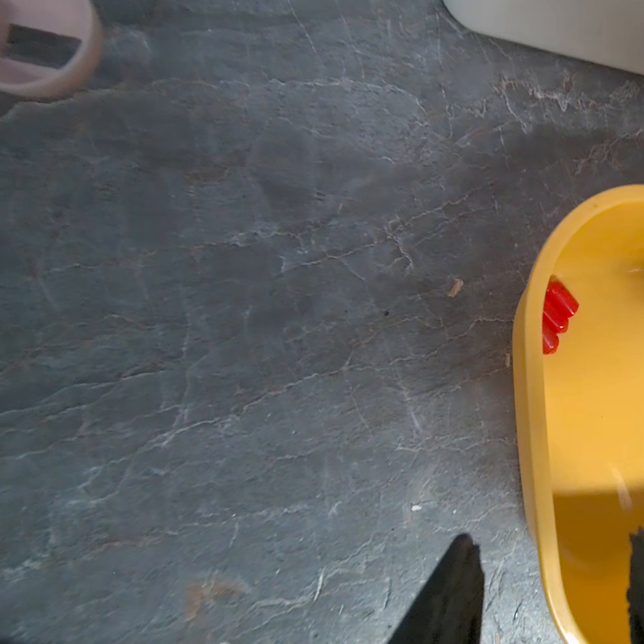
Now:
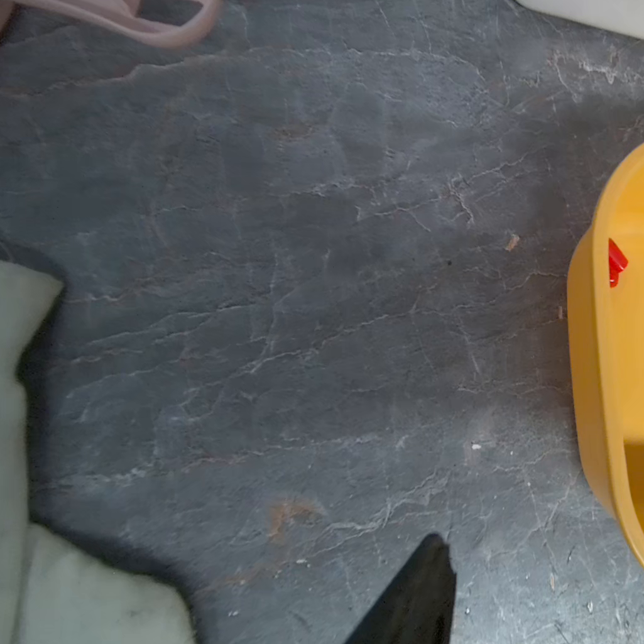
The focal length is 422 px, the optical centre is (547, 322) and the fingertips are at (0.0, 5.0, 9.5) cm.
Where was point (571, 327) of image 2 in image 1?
[516, 377]
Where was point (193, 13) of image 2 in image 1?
[71, 51]
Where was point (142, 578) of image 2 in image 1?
out of view
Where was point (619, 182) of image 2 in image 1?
[562, 236]
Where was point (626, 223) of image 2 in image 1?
[577, 265]
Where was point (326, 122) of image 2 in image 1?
[244, 163]
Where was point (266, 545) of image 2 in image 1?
[183, 630]
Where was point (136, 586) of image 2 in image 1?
out of view
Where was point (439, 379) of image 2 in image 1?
[375, 439]
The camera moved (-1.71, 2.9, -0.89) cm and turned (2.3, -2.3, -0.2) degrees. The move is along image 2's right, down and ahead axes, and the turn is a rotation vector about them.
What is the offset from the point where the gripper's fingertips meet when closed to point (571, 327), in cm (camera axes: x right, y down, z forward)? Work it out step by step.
In image 1: (516, 377)
Lens distortion: small
Corrected for the turn = (516, 377) rotated by (-2.3, 2.3, 0.2) degrees = (533, 394)
Parallax in y = 394 - 327 = 67 px
Pixels from centre = 394 - 322 = 72 px
Depth = (focal length * move down - pixels from centre * move ahead) / parallax = (422 * 2.9 - 72 * (-0.89)) / 67 = (1223.8 - (-64.08)) / 67 = 1287.88 / 67 = 19.2 cm
Right of the camera = (x - centre x) * depth / focal length = (571 - 547) * 19.2 / 422 = 1.1 cm
Down from the camera = (y - centre y) * depth / focal length = (327 - 322) * 19.2 / 422 = 0.2 cm
Offset = (right, down, depth) - fingertips = (1.1, 0.2, 19.2) - (0.0, 5.0, 9.5) = (1.1, -4.8, 9.7) cm
Between the fingers? no
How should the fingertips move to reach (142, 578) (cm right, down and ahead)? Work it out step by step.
In image 1: out of view, so can't triangulate
Depth by eye: about 14.2 cm
Right of the camera: about -13.7 cm
Down from the camera: about 8.1 cm
Offset = (right, down, depth) - fingertips = (-13.7, 8.1, 14.2) - (0.0, 5.0, 9.5) = (-13.7, 3.1, 4.7) cm
Between the fingers? no
